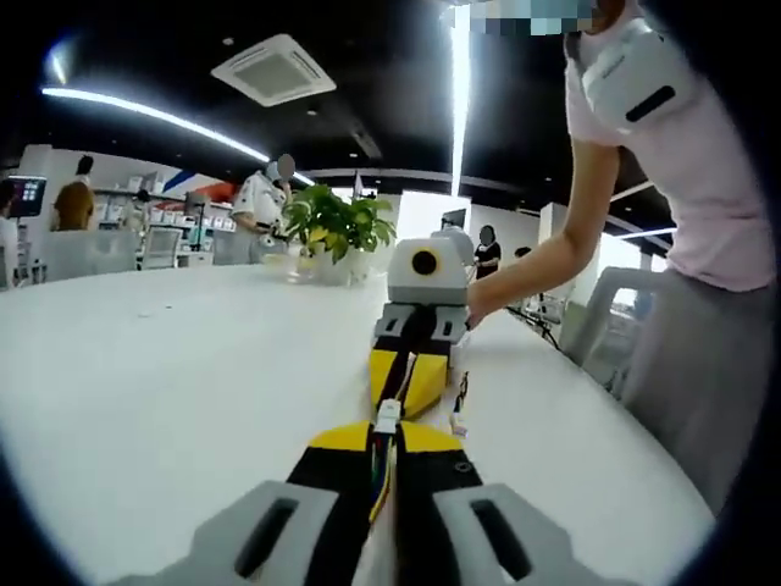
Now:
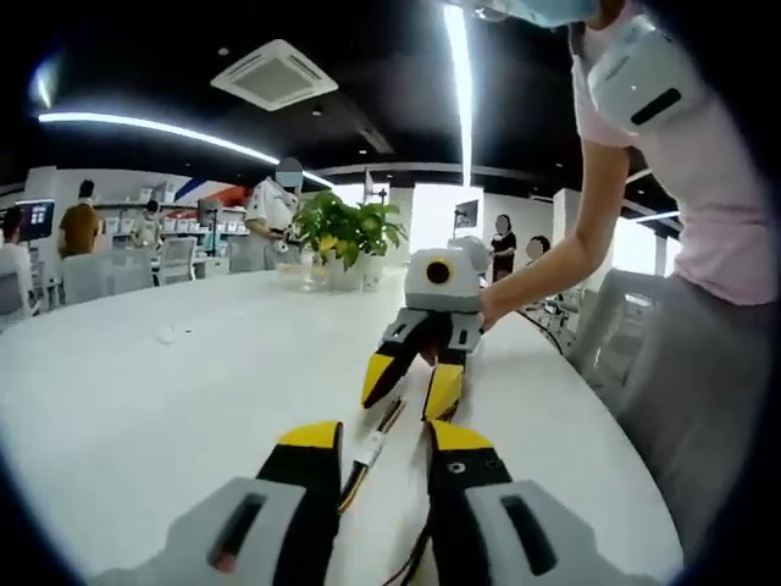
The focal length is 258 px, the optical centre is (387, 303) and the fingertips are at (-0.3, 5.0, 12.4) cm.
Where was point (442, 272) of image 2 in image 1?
[429, 262]
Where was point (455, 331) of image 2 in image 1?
[440, 323]
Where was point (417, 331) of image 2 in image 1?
[408, 326]
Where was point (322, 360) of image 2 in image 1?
[309, 347]
